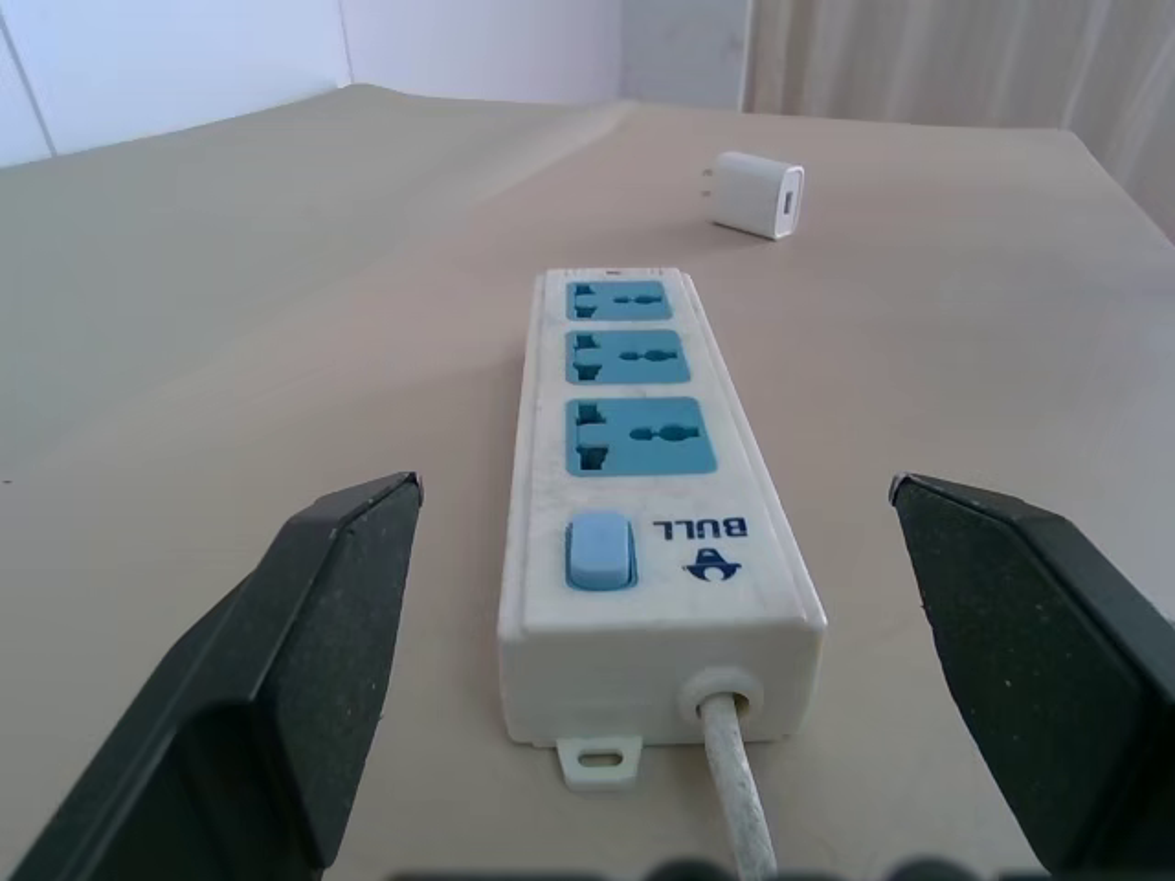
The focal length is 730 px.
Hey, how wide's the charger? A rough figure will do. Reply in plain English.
I'd put it at 50 mm.
